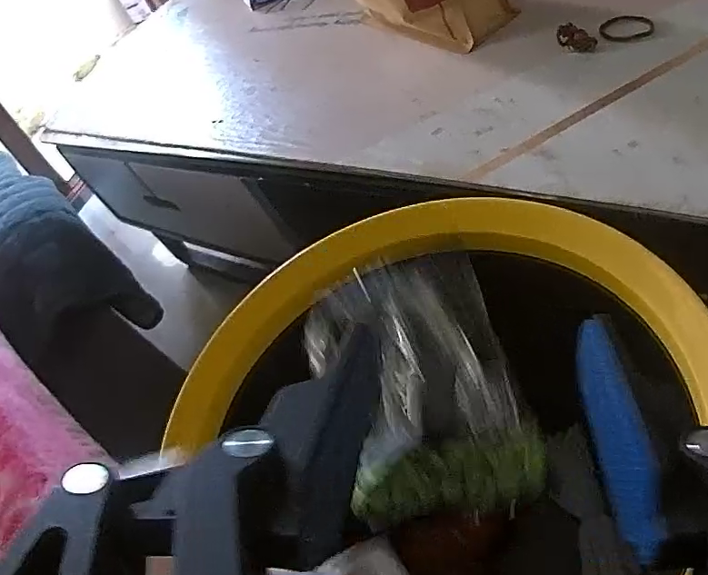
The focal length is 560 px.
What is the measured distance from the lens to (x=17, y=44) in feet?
6.775

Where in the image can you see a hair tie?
(628, 28)

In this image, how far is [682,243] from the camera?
1.078ft

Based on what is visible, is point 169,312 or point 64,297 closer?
point 64,297

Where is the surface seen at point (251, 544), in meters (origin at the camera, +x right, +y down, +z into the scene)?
(-0.015, 0.034, 0.069)

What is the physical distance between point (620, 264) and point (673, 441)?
165 millimetres

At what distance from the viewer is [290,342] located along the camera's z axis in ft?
1.021

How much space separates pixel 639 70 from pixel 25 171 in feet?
5.982

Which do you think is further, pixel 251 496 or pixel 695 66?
pixel 695 66

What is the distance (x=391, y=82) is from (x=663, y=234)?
308 mm

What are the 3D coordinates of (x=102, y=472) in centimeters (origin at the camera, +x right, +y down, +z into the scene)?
(-4.0, 3.0, 7.9)

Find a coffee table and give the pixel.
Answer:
(654,137)

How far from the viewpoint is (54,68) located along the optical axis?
2.343m

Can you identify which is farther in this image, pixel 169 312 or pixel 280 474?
pixel 169 312

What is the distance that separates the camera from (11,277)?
65.7cm

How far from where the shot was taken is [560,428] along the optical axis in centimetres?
39.7

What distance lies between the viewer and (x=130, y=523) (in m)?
0.076

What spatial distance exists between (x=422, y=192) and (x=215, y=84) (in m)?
0.401

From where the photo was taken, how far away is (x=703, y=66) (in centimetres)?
36.6
